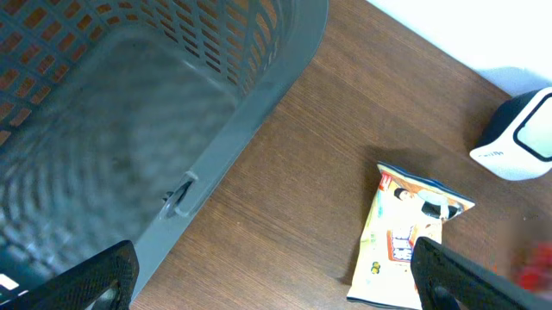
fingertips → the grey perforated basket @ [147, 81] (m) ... 0.375
